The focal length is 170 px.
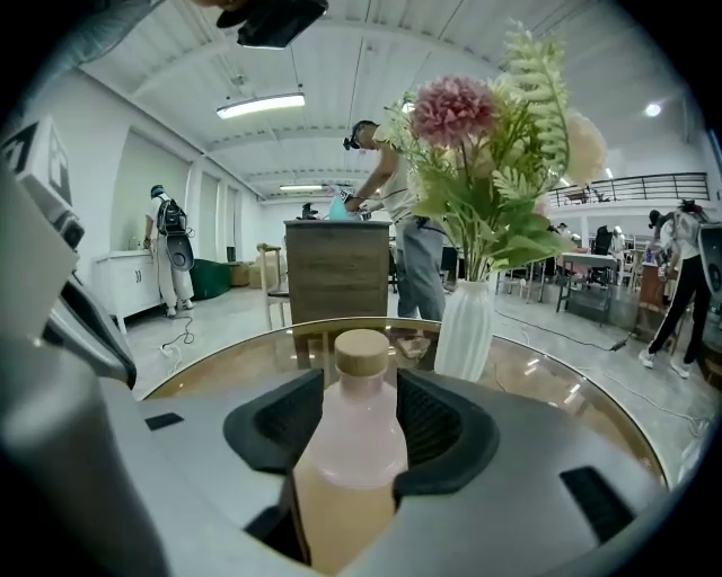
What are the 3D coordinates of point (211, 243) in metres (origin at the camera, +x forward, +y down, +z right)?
(2.871, -0.852, -3.143)

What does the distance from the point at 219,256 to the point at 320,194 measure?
3039 millimetres

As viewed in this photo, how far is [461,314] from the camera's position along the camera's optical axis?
158mm

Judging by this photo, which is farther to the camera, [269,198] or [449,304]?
[269,198]

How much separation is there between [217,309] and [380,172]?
2353 mm

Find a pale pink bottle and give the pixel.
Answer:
(349,452)

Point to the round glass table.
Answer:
(214, 367)

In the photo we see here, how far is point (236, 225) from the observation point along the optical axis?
3.797 meters

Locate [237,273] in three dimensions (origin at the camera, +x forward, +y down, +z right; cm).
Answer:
(303.7, -22.2, -250.7)

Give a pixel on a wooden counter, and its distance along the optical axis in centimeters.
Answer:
[339,271], 74.4 centimeters

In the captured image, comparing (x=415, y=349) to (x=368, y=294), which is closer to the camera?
(x=415, y=349)

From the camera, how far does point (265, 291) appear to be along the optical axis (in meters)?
0.824

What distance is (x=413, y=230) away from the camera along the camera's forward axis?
807mm

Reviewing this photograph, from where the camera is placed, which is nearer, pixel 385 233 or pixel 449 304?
pixel 449 304

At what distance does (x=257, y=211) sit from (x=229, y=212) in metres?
1.050

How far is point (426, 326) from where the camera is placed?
361 mm

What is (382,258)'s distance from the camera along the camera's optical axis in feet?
2.502

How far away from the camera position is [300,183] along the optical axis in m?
3.942

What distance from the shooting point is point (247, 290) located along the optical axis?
9.480 feet

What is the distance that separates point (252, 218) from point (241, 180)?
1122 millimetres
